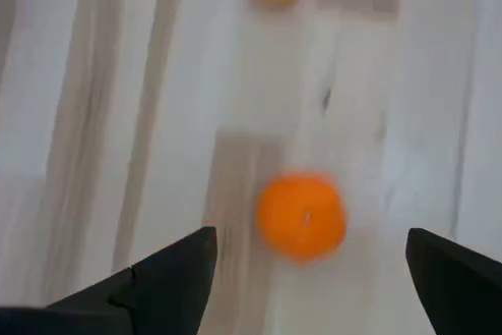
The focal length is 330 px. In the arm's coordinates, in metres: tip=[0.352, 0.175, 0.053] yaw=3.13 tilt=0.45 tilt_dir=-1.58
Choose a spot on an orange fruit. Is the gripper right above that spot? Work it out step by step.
Orange fruit: at (300, 208)
Spot straight below the gripper: (307, 236)
Error right in the picture ~ -0.003 m
Error up in the picture ~ 0.012 m
Picture right, in the arm's axes = (cos(yaw), sin(yaw)) = (cos(3.13), sin(3.13)) = (-1.000, 0.012)
Picture up, in the arm's axes = (-sin(yaw), cos(yaw)) = (-0.012, -1.000)
Move = error right * picture right + error up * picture up = -0.003 * (-1.000, 0.012) + 0.012 * (-0.012, -1.000) = (0.003, -0.012) m
Target = tip + move = (0.352, 0.175) + (0.003, -0.012) = (0.355, 0.163) m
Length of the move = sqrt(0.003**2 + (-0.012)**2) = 0.012 m
Lined up (within 0.02 m)? 0.012 < 0.02, so yes
